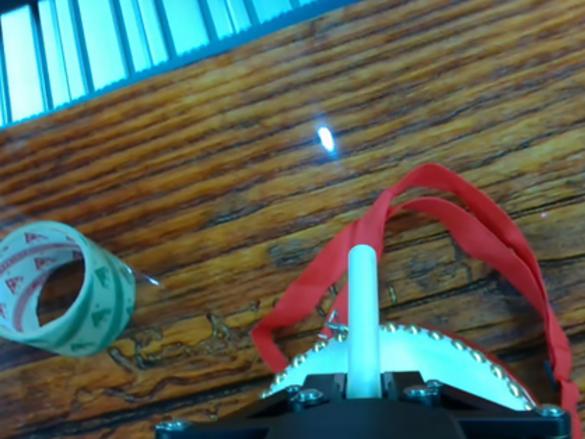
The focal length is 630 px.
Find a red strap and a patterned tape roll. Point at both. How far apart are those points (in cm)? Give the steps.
Red strap: pixel (484, 232), depth: about 45.0 cm
Patterned tape roll: pixel (44, 243), depth: about 47.6 cm
Offset across the image: about 32.6 cm
Depth offset = 47.6 - 45.0 = 2.6 cm
Total distance = sqrt(offset across the image^2 + depth offset^2) = sqrt(32.6^2 + 2.6^2) = 32.7 cm
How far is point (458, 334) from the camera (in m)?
0.443
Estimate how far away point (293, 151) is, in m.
0.518
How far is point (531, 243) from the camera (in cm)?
45.9
